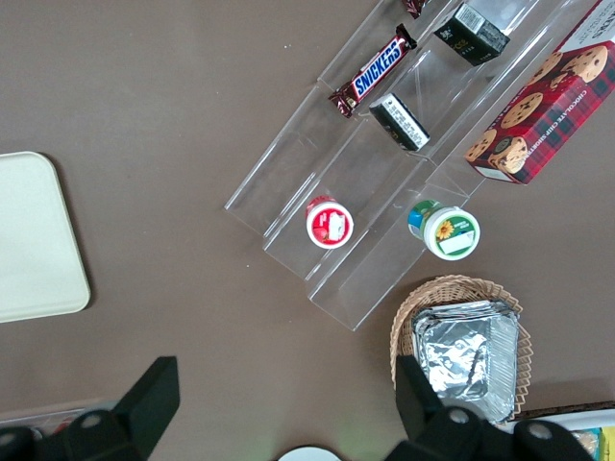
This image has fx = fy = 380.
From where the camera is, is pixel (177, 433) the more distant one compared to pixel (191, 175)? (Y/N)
Y
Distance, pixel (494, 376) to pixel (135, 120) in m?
0.668 meters
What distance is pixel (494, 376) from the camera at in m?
0.607 meters
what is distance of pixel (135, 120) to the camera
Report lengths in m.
0.546 meters
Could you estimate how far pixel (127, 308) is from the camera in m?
0.612 meters
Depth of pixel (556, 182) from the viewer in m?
0.603 meters
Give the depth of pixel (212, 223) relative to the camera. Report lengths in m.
0.587 meters
